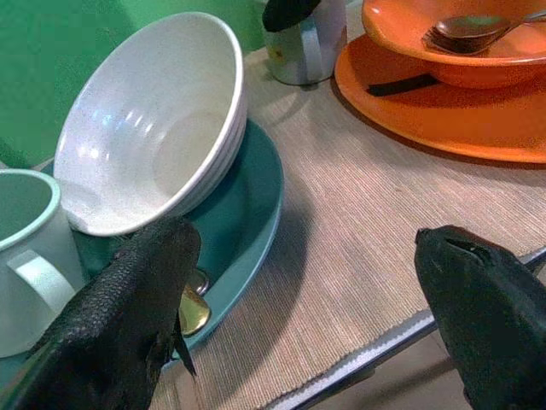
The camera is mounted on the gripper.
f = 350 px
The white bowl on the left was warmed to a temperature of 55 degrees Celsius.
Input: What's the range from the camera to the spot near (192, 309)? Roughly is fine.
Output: It's 0.17m away.
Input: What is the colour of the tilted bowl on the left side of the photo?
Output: White.
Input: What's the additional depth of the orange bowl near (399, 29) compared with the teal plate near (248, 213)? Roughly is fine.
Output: It's 0.05m deeper.
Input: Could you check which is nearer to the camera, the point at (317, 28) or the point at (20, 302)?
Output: The point at (20, 302) is closer.
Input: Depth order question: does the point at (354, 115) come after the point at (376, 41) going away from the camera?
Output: Yep
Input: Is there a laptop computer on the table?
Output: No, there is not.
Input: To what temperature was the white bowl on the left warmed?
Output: The white bowl was warmed to 55 degrees Celsius.
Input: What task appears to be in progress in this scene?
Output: The gripper appears to be handling or arranging dishes on a table.
